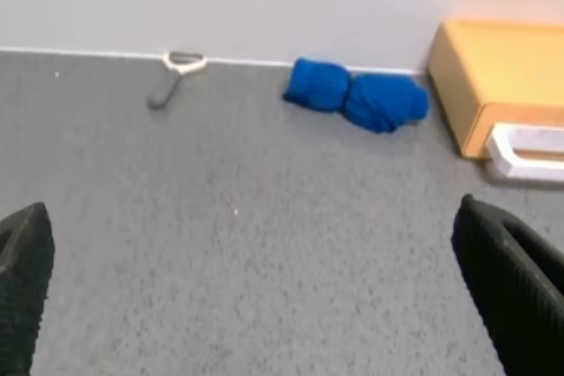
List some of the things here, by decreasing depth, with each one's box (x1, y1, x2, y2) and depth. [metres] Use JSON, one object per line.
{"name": "vegetable peeler", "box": [147, 52, 208, 110], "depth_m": 0.763}
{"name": "blue cloth", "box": [283, 58, 351, 112], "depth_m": 0.672}
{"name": "blue cloth", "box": [341, 74, 430, 134], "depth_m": 0.654}

